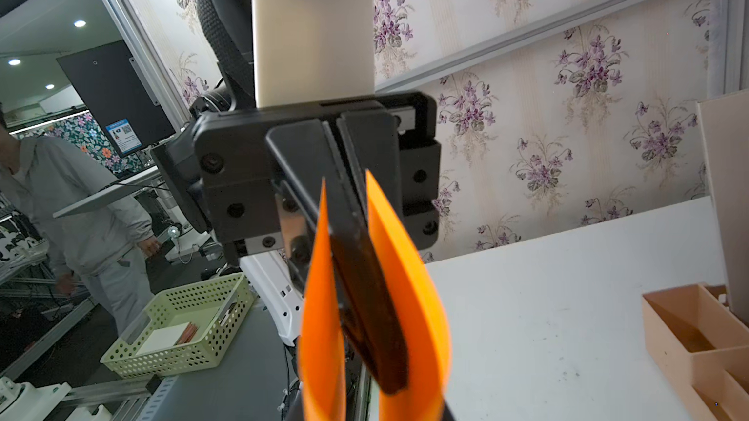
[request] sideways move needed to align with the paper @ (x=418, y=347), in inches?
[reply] 0.5in right.
